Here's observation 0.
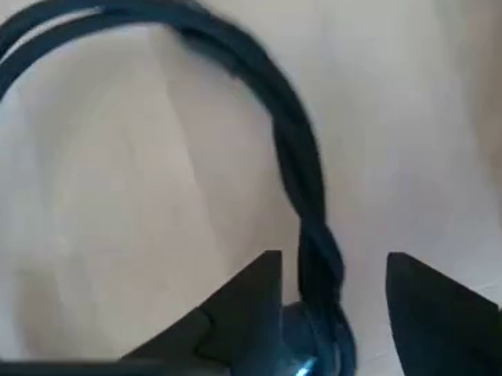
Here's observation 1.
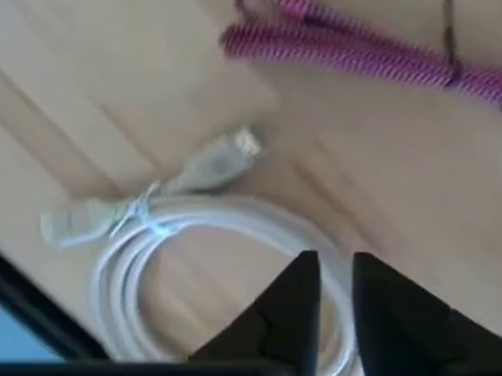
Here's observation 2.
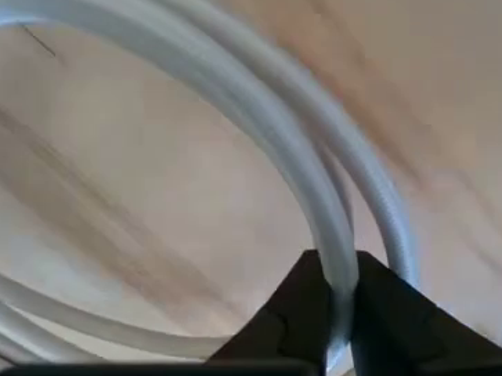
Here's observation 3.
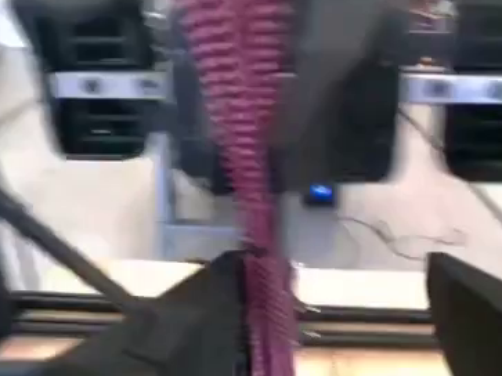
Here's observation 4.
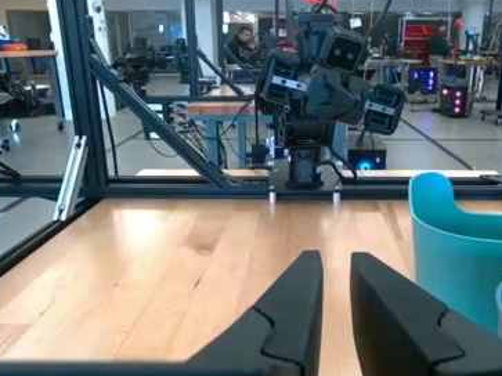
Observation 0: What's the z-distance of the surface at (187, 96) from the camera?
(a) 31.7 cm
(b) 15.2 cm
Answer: b
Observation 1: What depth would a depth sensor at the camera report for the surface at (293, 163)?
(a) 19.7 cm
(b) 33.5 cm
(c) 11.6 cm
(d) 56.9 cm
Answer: a
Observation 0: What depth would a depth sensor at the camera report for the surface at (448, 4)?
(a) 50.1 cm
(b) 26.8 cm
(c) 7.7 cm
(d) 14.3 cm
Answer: d
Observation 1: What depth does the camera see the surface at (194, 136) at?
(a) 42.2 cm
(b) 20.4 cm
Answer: b
